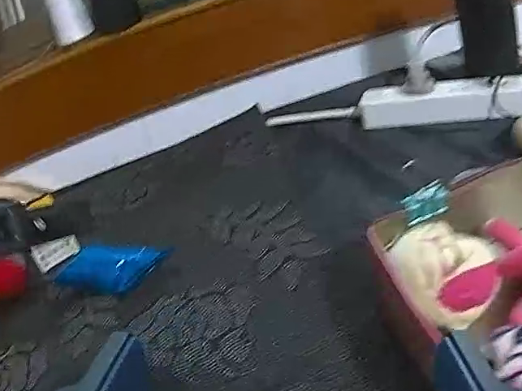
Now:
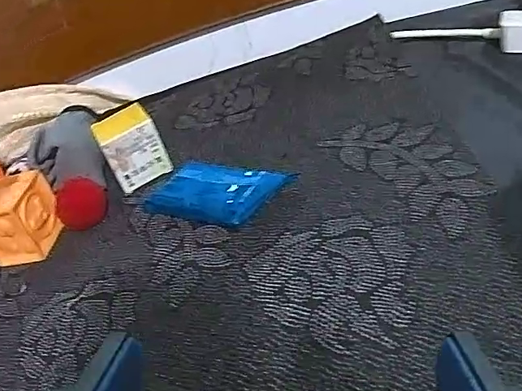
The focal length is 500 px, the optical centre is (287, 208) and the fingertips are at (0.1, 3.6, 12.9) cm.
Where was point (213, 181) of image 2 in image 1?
[105, 258]
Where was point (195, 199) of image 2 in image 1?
[92, 274]
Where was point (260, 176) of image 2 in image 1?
[141, 252]
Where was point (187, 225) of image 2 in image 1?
[87, 294]
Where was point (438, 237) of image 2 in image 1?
[277, 291]
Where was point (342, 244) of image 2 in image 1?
[203, 302]
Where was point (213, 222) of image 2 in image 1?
[106, 291]
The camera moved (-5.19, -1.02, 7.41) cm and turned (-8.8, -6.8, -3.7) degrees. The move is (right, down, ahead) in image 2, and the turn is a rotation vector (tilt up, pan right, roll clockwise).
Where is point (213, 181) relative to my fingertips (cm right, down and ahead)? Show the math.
In image 1: (105, 258)
Lens distortion: too large to triangulate
Depth ≈ 33.0 cm
Right of the camera = (x - centre x) × depth / focal length = (213 - 287) × 33.0 / 500 = -4.9 cm
Down from the camera = (y - centre y) × depth / focal length = (181 - 208) × 33.0 / 500 = -1.8 cm
From the fingertips = (right, down, depth) - fingertips = (-4.9, -1.8, 33.0) - (0.1, 3.6, 12.9) = (-5.0, -5.4, 20.1) cm
Between the fingers? no
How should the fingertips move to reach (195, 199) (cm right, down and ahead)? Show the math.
In image 1: (92, 274)
Lens distortion: too large to triangulate
Depth ≈ 32.2 cm
Right of the camera = (x - centre x) × depth / focal length = (195 - 287) × 32.2 / 500 = -5.9 cm
Down from the camera = (y - centre y) × depth / focal length = (199 - 208) × 32.2 / 500 = -0.6 cm
From the fingertips = (right, down, depth) - fingertips = (-5.9, -0.6, 32.2) - (0.1, 3.6, 12.9) = (-6.0, -4.2, 19.3) cm
Between the fingers? no
